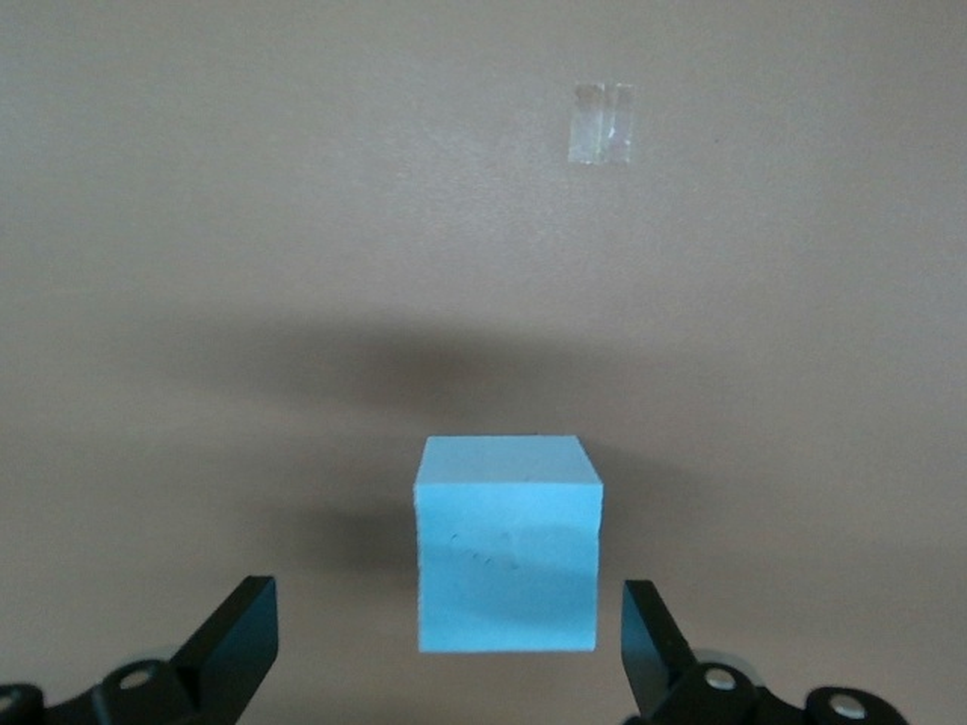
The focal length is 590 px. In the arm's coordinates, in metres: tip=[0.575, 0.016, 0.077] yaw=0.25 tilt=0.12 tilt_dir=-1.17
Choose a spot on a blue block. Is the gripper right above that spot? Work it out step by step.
Blue block: at (508, 505)
Where the gripper would land: (455, 539)
Gap right in the image ≈ 0.017 m
Gap up in the image ≈ 0.011 m
Image right, in the arm's axes = (cos(yaw), sin(yaw)) = (cos(0.25), sin(0.25)) = (0.969, 0.247)
Image up, in the arm's axes = (-sin(yaw), cos(yaw)) = (-0.247, 0.969)
Move = gap right × image right + gap up × image up = 0.017 × (0.969, 0.247) + 0.011 × (-0.247, 0.969) = (0.014, 0.015) m
Target = tip + move = (0.575, 0.016) + (0.014, 0.015) = (0.589, 0.031) m
Length of the move = √(0.014² + 0.015²) = 0.021 m
Lined up (within 0.02 m)? 0.021 ≥ 0.02, so no
